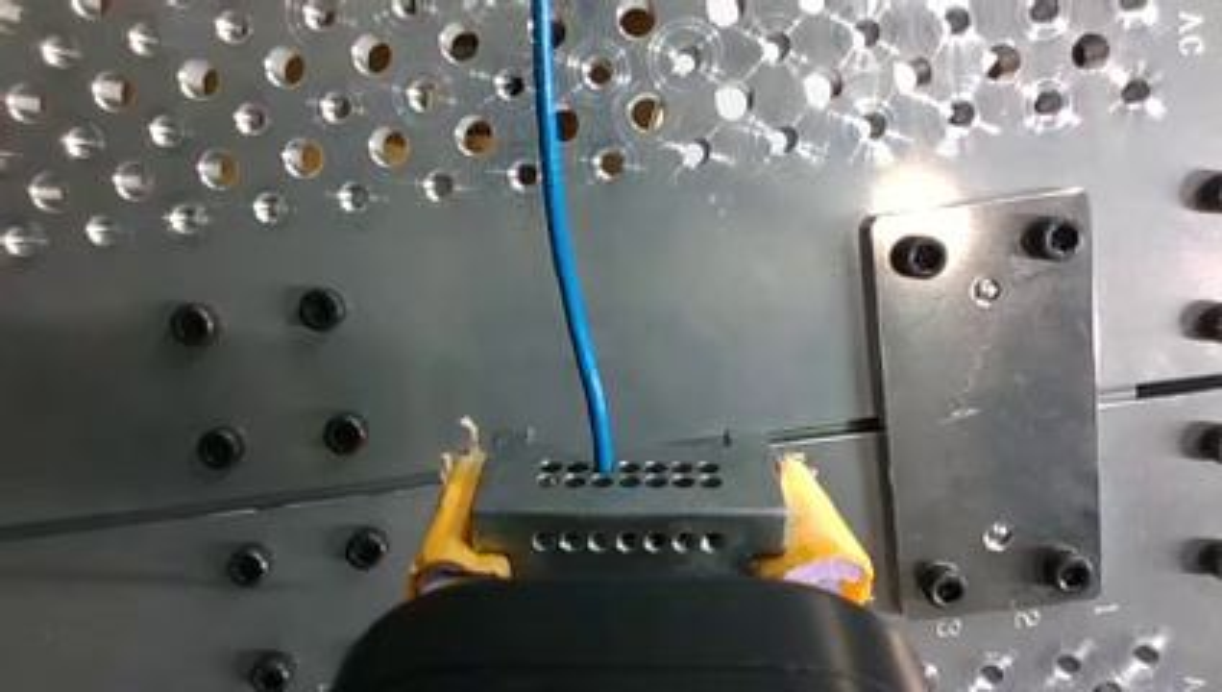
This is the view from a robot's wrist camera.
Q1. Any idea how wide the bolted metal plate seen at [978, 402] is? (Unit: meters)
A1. approximately 0.051 meters

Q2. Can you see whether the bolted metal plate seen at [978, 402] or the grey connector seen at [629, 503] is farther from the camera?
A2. the bolted metal plate

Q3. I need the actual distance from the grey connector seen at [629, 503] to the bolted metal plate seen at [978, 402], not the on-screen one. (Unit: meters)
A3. approximately 0.129 meters

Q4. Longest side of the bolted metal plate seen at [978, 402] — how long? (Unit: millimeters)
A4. approximately 100 millimeters

